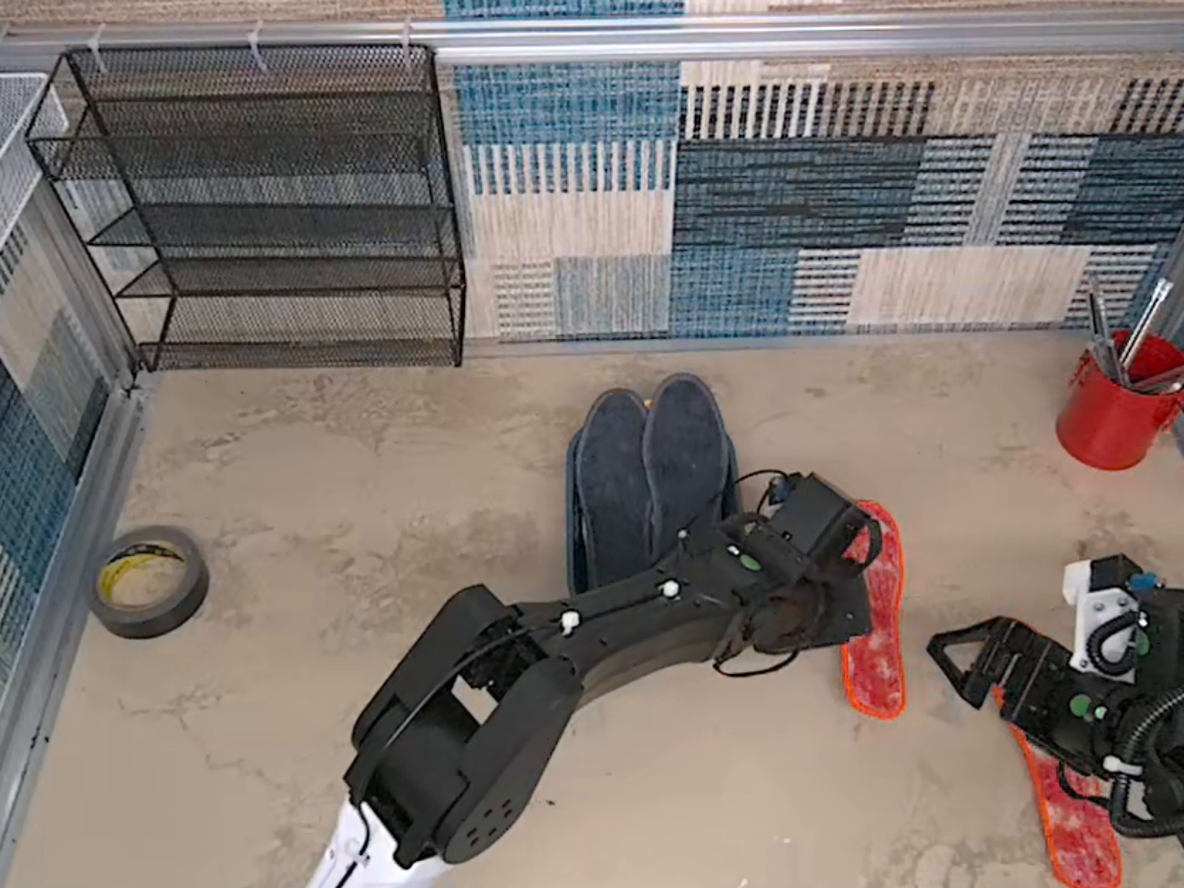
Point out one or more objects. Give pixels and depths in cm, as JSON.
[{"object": "red pen cup", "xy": [1126, 392], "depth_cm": 104.4}, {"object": "black wire shelf rack", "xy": [237, 197], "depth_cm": 110.5}, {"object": "roll of tape", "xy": [148, 580], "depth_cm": 104.2}]
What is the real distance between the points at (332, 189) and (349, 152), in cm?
4.5
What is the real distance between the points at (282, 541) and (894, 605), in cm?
59.9
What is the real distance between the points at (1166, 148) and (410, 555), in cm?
86.0
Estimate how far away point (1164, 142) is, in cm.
108.2
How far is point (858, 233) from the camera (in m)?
1.17
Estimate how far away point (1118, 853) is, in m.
0.87
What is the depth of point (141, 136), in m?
1.04
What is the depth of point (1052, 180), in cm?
112.4
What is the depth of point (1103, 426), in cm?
110.4
